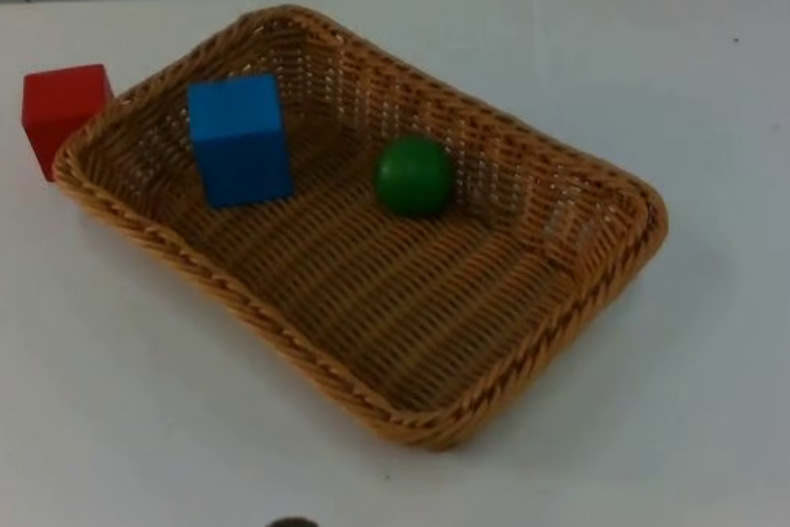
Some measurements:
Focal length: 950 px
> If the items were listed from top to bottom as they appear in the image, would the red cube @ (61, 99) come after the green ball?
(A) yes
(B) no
B
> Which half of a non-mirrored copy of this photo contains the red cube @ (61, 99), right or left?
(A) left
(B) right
A
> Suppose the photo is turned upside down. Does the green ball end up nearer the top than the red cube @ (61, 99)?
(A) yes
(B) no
A
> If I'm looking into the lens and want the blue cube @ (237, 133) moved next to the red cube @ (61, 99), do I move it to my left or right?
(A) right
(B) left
A
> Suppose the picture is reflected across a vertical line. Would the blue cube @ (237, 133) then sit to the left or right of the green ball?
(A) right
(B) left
A
